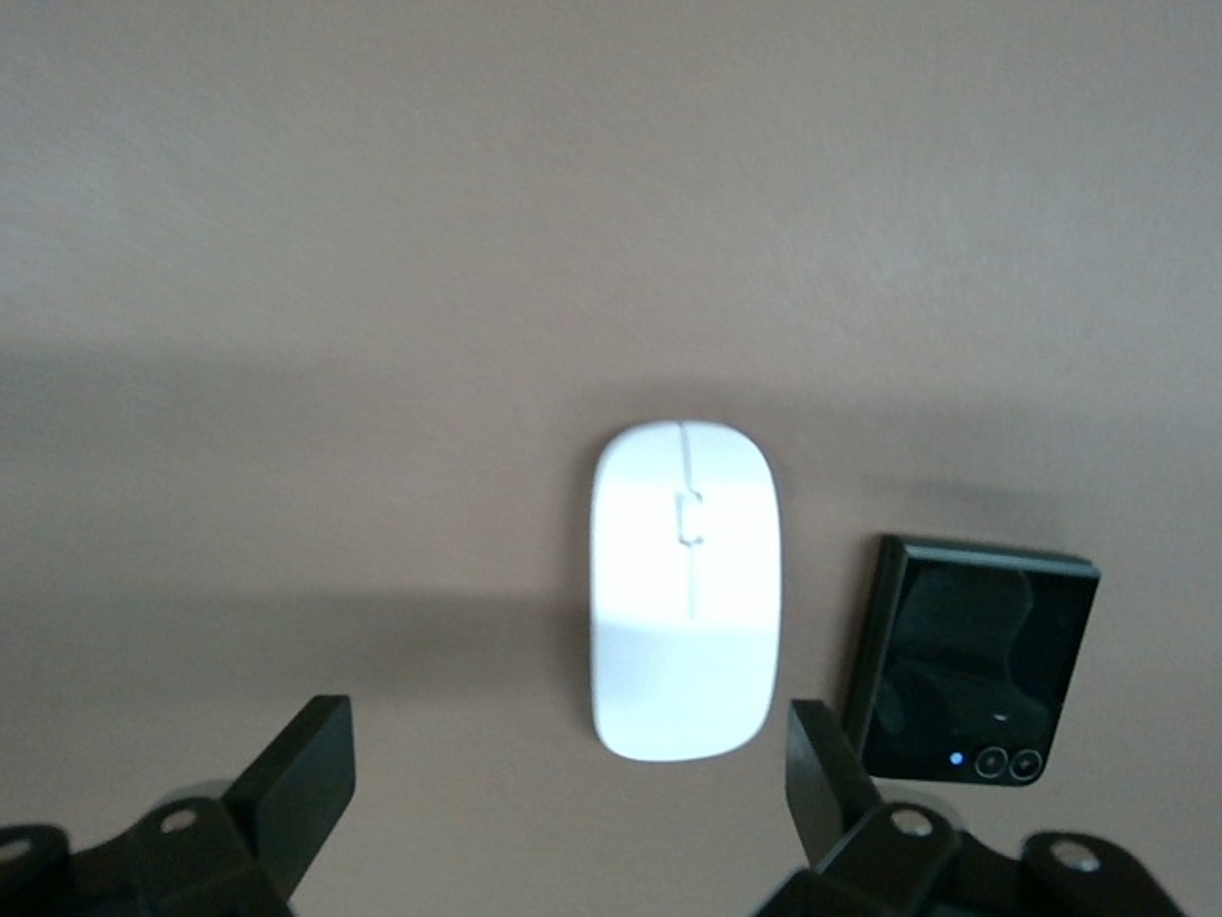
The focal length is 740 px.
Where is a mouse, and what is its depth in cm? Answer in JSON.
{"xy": [686, 587], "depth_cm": 21.6}
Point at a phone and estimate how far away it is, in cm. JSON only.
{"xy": [970, 660], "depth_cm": 24.5}
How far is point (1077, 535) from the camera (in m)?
0.257
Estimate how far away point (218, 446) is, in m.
0.218
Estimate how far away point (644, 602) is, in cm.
21.6
